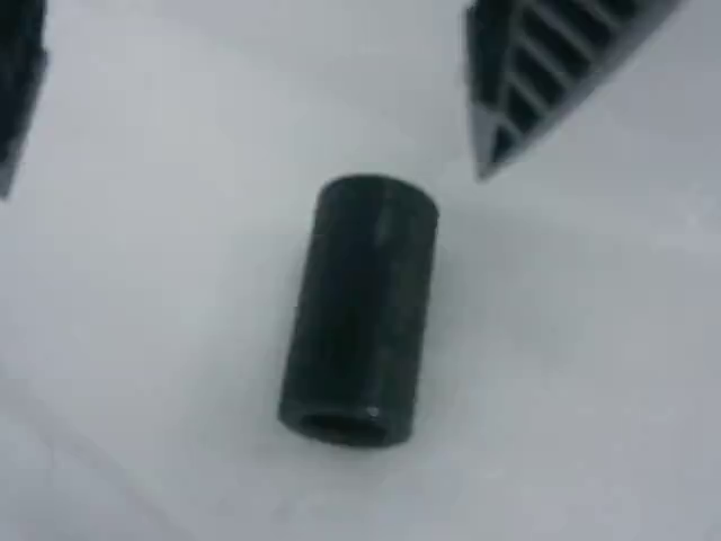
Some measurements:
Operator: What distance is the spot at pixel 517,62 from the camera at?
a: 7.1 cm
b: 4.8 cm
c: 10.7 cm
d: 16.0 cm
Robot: a
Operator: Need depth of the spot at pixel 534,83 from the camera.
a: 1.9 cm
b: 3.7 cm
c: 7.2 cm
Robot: c
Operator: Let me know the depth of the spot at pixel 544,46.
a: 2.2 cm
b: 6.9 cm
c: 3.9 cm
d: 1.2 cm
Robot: b
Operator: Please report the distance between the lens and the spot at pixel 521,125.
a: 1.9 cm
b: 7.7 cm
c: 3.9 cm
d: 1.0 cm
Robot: b
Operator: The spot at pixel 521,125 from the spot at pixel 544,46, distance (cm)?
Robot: 1.2 cm
